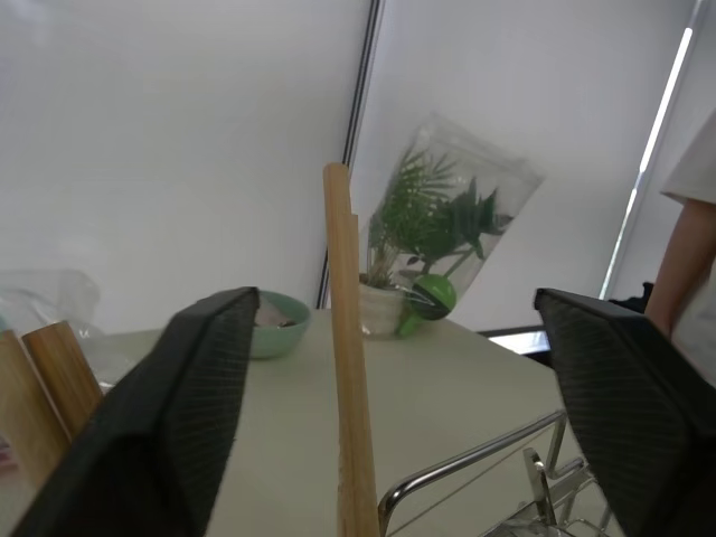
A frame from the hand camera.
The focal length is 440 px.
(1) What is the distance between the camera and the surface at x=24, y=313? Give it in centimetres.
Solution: 38.5 cm
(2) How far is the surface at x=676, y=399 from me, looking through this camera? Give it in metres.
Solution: 0.061 m
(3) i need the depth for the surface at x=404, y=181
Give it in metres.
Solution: 0.615 m
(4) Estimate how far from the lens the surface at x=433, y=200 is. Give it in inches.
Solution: 24.7 in
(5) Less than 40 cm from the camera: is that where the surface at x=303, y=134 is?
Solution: no
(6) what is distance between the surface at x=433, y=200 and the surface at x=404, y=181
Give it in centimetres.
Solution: 5.1 cm
